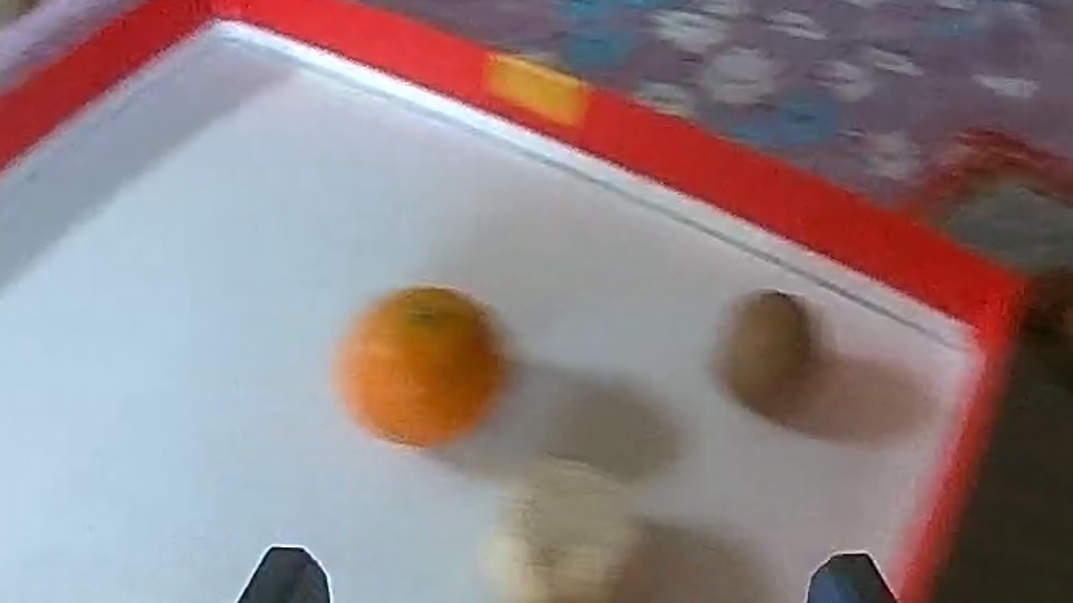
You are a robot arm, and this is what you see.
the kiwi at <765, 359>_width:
0.02 m
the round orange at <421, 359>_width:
0.03 m
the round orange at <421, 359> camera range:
0.18 m
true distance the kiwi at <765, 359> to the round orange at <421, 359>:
0.07 m
